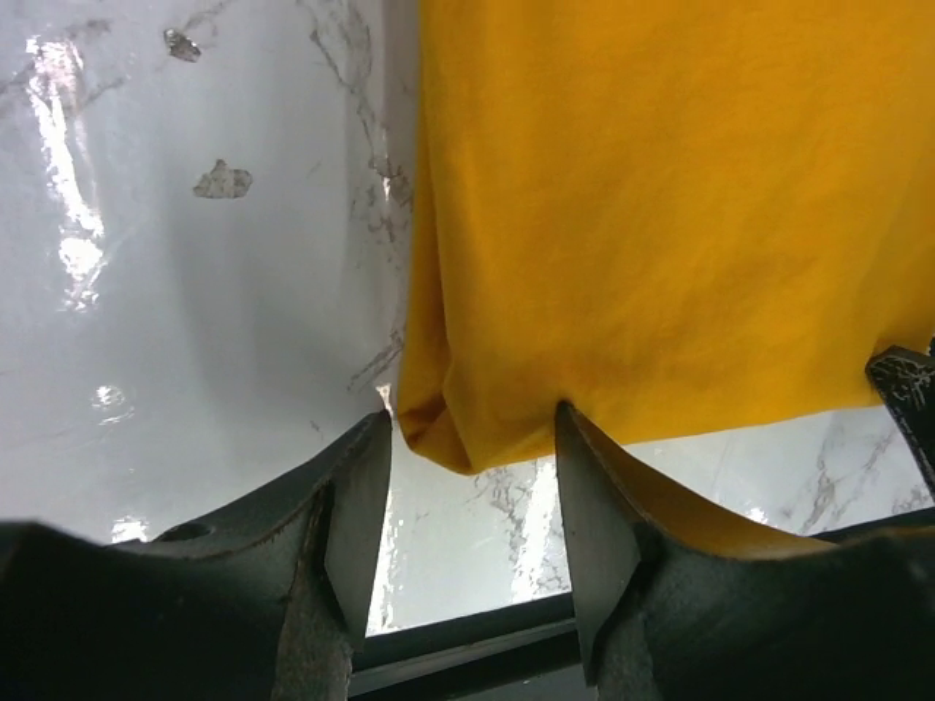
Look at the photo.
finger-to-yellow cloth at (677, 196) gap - 3 inches
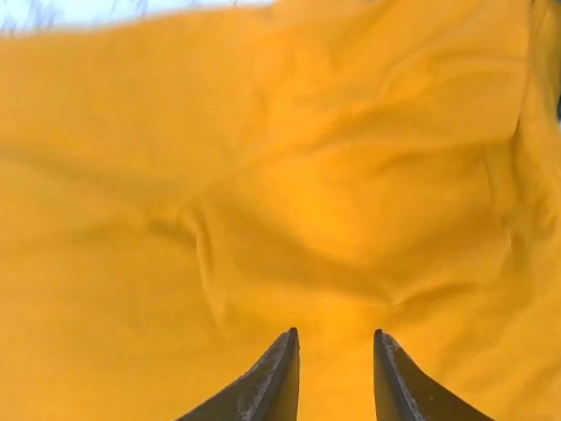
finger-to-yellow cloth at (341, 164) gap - 6 inches
